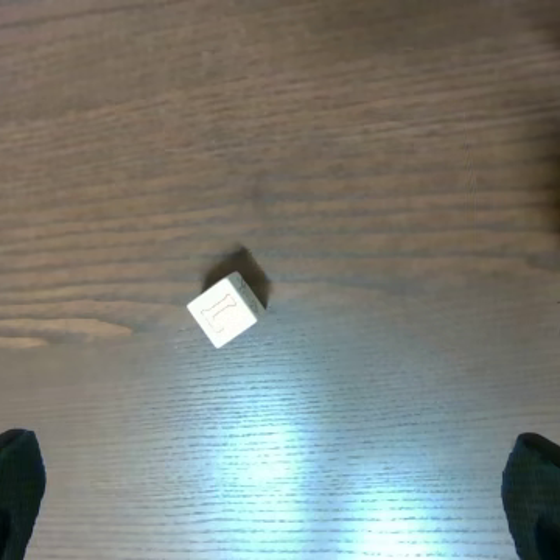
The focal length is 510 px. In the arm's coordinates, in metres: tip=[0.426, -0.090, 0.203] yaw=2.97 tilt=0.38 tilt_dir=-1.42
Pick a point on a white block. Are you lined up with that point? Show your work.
White block: at (227, 308)
Going straight down, the gripper lands at: (312, 303)
Error right in the picture ≈ -0.046 m
Error up in the picture ≈ 0.000 m
Picture right, in the arm's axes = (cos(yaw), sin(yaw)) = (cos(2.97), sin(2.97)) = (-0.985, 0.171)
Picture up, in the arm's axes = (-sin(yaw), cos(yaw)) = (-0.171, -0.985)
Move = error right × picture right + error up × picture up = -0.046 × (-0.985, 0.171) + 0.000 × (-0.171, -0.985) = (0.045, -0.008) m
Goal = tip + move = (0.426, -0.090) + (0.045, -0.008) = (0.471, -0.098) m
Distance to move = √(0.045² + (-0.008)²) = 0.046 m
Lined up (within 0.02 m)? 0.046 ≥ 0.02, so no
